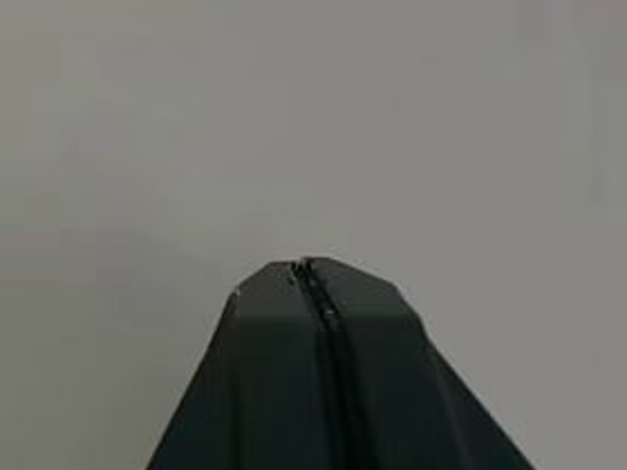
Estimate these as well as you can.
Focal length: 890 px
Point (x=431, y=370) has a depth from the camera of 2.9in.
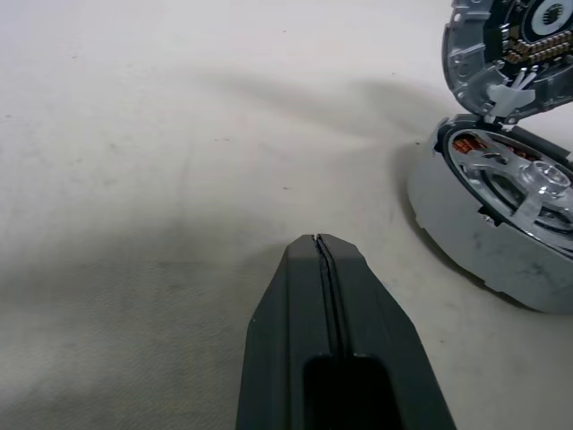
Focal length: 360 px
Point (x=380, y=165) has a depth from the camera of 6.5in.
